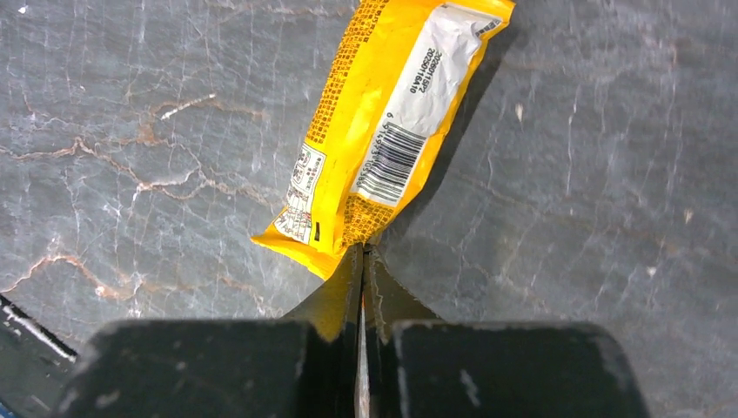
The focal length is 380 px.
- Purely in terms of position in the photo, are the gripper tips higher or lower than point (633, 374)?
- higher
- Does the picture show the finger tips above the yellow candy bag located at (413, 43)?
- no
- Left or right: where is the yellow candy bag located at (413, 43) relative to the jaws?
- right
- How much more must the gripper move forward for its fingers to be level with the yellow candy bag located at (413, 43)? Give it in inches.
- about 1.7 inches
